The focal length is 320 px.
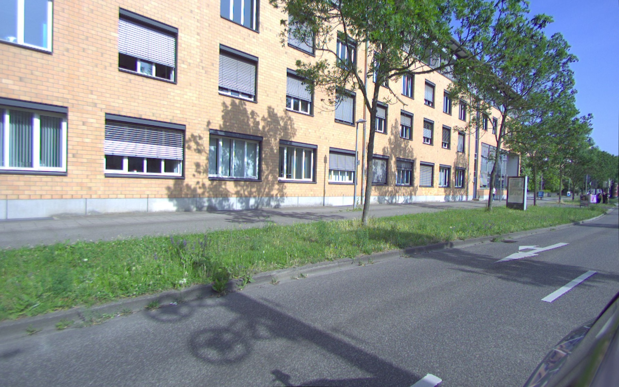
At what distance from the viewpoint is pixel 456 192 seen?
1236 inches

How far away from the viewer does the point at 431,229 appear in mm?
9849

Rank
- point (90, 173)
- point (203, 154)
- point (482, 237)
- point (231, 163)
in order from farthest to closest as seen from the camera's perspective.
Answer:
point (231, 163) → point (203, 154) → point (90, 173) → point (482, 237)

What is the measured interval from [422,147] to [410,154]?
212cm

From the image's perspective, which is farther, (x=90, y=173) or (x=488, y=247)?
(x=90, y=173)

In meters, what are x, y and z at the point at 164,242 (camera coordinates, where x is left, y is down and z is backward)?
(2.78, 1.00, -6.33)

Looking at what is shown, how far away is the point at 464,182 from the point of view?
110 feet

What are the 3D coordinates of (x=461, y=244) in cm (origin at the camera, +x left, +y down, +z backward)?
(-434, 148, -892)

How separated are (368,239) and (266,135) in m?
9.16

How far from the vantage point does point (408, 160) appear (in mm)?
25264

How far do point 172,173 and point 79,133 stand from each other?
3328 millimetres

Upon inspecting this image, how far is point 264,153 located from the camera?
1531 centimetres

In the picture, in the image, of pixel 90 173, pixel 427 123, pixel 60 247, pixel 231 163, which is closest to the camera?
pixel 60 247

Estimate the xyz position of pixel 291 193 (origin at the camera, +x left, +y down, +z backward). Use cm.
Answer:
(73, 19, -1656)

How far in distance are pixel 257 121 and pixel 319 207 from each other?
510 cm

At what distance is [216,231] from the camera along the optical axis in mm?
7630

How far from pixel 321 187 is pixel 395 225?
9115 millimetres

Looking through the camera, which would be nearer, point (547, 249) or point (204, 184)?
point (547, 249)

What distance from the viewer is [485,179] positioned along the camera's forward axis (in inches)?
1471

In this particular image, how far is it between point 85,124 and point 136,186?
247 cm

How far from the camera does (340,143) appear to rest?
19.1 meters

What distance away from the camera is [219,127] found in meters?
13.6

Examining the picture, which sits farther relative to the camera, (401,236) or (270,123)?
(270,123)
